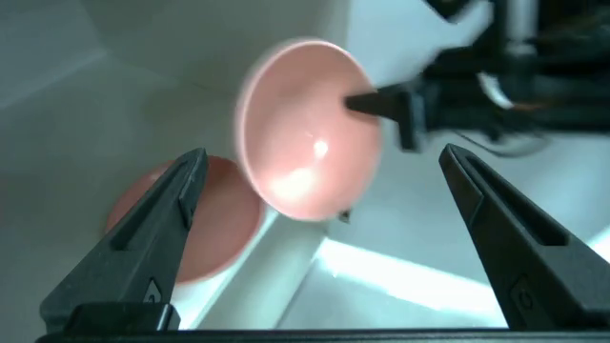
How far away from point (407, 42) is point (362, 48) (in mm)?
55

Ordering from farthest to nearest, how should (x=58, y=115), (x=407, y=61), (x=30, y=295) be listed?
1. (x=58, y=115)
2. (x=407, y=61)
3. (x=30, y=295)

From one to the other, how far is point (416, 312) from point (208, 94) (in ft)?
2.094

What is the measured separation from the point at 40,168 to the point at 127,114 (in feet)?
0.481

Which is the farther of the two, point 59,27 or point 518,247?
point 59,27

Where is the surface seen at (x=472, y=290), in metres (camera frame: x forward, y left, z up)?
(0.739, -0.397, -0.269)

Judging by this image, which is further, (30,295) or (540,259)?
(30,295)

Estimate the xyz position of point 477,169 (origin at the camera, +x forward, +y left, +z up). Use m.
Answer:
(0.110, -0.061, 0.003)

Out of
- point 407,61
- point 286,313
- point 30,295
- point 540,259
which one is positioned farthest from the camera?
point 286,313

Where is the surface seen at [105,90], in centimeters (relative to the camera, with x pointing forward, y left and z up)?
(57.7, 36.9, 15.9)

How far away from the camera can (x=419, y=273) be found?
76.6cm

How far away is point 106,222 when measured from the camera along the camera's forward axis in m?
0.368

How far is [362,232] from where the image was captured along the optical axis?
66.8 cm

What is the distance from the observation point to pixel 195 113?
523 mm

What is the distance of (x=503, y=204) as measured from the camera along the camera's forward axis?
94 mm

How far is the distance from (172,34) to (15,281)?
1.366 feet

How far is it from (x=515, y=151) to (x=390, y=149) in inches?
6.69

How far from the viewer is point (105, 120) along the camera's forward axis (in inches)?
20.25

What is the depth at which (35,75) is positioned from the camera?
556mm

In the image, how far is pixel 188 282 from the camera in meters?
0.313

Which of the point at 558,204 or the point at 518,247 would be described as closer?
the point at 518,247

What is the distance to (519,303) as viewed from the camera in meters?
0.084

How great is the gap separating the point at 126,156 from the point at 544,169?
0.593 metres
